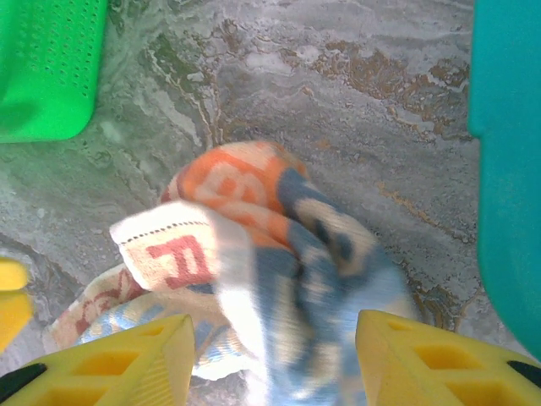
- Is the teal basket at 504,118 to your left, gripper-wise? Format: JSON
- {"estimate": false}
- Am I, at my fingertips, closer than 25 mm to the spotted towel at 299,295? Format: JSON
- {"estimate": false}
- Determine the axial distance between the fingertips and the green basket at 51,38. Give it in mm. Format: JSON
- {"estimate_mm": 210}
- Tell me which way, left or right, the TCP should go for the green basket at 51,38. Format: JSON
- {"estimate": "left"}
